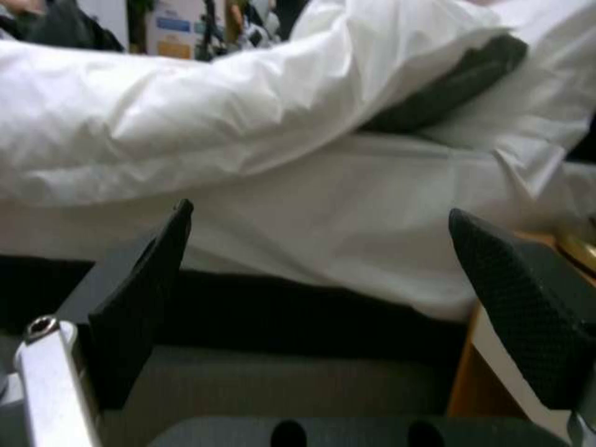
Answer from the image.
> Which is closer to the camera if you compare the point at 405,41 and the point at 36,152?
I'd say the point at 36,152.
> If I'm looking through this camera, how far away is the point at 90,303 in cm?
About 7.5 cm.
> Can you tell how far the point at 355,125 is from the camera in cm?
Close to 44.7 cm.
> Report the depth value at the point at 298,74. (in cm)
Its depth is about 43.0 cm.
